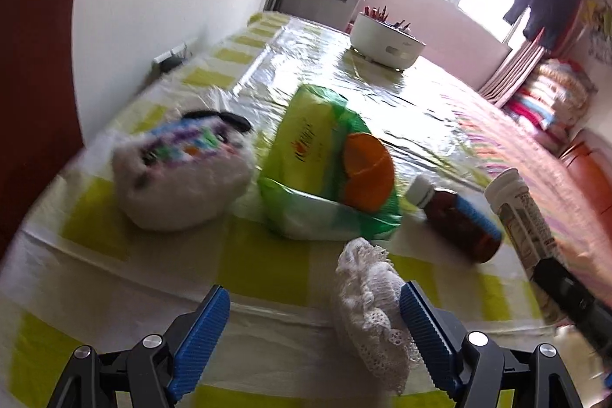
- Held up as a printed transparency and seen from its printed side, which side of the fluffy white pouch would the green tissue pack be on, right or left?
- right
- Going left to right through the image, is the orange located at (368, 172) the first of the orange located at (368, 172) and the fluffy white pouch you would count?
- no
